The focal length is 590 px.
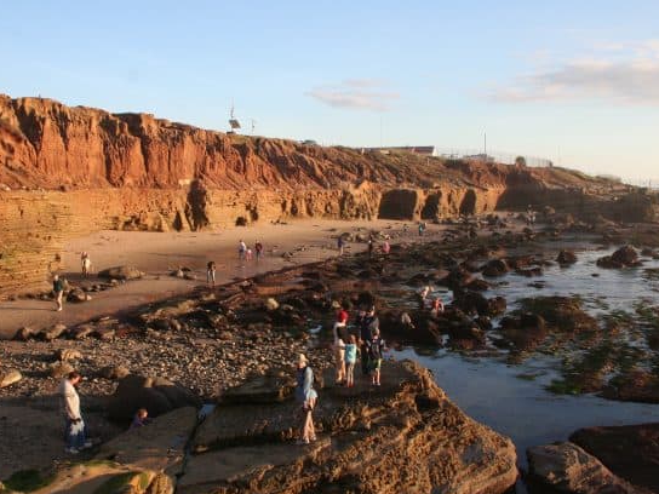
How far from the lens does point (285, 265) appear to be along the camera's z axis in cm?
3732

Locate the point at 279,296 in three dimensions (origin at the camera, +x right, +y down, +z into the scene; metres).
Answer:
(-2.46, 2.39, 28.61)

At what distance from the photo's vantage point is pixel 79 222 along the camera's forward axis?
38957mm

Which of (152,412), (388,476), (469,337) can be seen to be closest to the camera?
(388,476)

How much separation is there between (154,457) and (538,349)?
15680 mm

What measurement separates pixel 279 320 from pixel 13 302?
10.6 metres

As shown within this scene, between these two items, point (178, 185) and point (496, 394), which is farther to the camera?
point (178, 185)

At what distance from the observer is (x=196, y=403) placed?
1335cm

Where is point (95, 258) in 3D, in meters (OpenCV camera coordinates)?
(-13.46, 0.66, 33.01)

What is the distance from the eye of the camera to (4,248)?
929 inches

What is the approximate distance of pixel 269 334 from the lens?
2174 cm

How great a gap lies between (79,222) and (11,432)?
98.4 ft

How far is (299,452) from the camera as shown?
9955 mm

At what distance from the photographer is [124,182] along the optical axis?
4447 cm

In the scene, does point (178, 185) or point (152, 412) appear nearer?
point (152, 412)

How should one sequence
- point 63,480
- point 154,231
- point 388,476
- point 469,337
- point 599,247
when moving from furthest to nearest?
point 599,247, point 154,231, point 469,337, point 388,476, point 63,480

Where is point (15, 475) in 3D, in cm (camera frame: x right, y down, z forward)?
(-445, 324, 804)

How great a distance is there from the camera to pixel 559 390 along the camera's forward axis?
17.5m

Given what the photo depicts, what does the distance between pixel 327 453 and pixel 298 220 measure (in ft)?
171

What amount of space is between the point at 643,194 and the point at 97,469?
8476 centimetres

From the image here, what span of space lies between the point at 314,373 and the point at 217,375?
15.0 ft

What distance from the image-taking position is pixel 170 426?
1116cm

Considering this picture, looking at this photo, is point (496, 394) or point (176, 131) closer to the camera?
point (496, 394)
